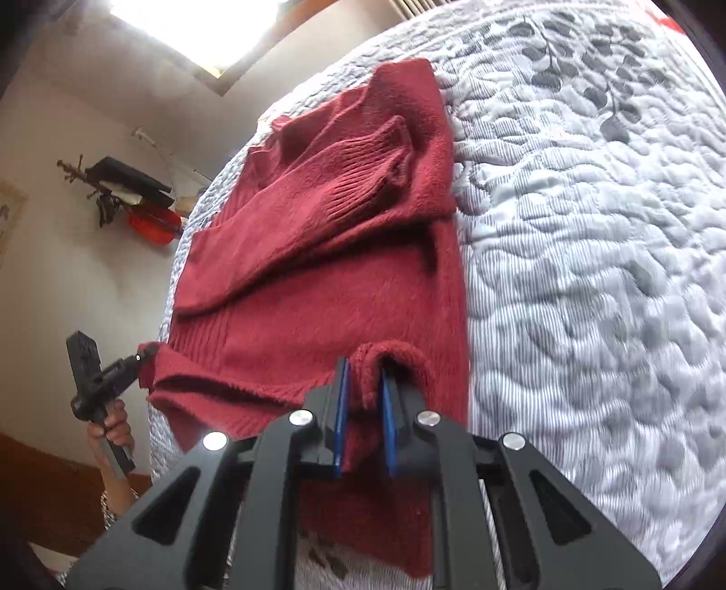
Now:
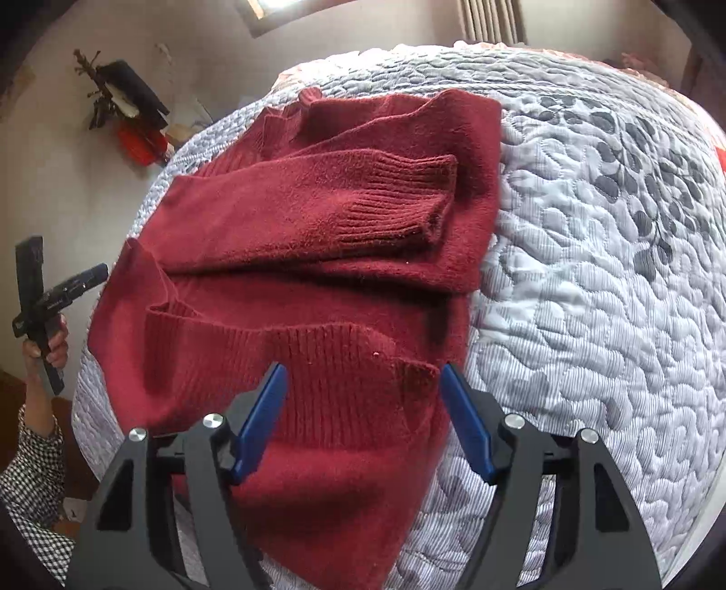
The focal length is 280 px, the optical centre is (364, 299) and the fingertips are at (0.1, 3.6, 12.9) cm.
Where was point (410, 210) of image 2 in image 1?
[379, 172]
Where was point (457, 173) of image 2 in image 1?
[408, 128]
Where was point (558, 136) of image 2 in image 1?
[485, 60]
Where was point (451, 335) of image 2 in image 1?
[441, 255]
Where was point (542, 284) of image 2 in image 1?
[513, 182]
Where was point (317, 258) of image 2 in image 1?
[318, 240]
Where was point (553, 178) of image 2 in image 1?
[492, 95]
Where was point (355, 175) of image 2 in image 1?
[332, 167]
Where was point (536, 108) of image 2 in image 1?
[460, 48]
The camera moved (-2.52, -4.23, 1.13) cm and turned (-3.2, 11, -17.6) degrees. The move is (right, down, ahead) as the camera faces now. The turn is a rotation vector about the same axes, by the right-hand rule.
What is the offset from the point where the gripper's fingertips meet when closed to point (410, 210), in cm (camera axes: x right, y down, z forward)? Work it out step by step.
Match in image 1: (379, 172)
Lens distortion: too large to triangulate
Depth: about 16.6 cm
Right of the camera: about 2.9 cm
Down from the camera: about -5.5 cm
From the fingertips = (right, down, depth) - fingertips = (2.9, -5.5, 16.6) - (0.1, 3.6, 12.9) = (2.8, -9.1, 3.7) cm
Between the fingers? no
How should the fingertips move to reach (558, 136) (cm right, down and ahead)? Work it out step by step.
Match in image 1: (485, 60)
Lens distortion: too large to triangulate
Depth: about 14.9 cm
Right of the camera: about 15.0 cm
Down from the camera: about -12.6 cm
From the fingertips = (right, down, depth) - fingertips = (15.0, -12.6, 14.9) - (0.1, 3.6, 12.9) = (14.9, -16.2, 2.0) cm
Between the fingers? no
